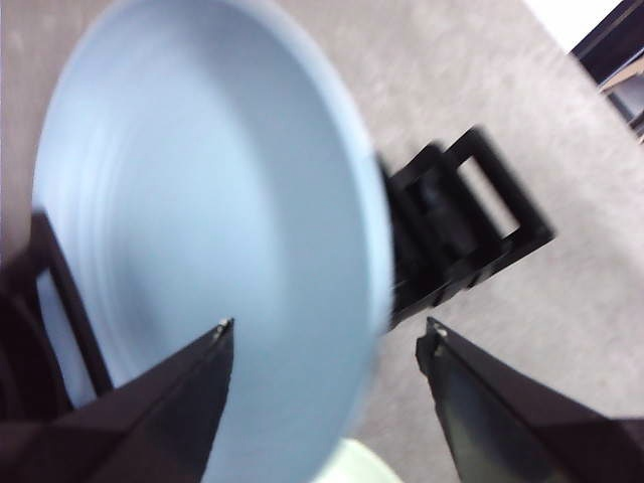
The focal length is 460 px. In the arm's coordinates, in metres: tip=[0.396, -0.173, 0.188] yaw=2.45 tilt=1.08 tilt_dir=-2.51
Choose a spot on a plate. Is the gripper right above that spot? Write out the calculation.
Plate: pixel (208, 190)
Going straight down, the gripper lands at: (270, 394)
Error right in the image ≈ -0.039 m
Error up in the image ≈ 0.080 m
Image right, in the arm's axes = (cos(yaw), sin(yaw)) = (cos(2.45), sin(2.45)) = (-0.770, 0.638)
Image up, in the arm's axes = (-sin(yaw), cos(yaw)) = (-0.638, -0.770)
Move = error right × image right + error up × image up = -0.039 × (-0.770, 0.638) + 0.080 × (-0.638, -0.770) = (-0.021, -0.086) m
Goal = tip + move = (0.396, -0.173) + (-0.021, -0.086) = (0.375, -0.259) m
Length of the move = √((-0.021)² + (-0.086)²) = 0.089 m
Lined up (within 0.02 m)? 0.089 ≥ 0.02, so no
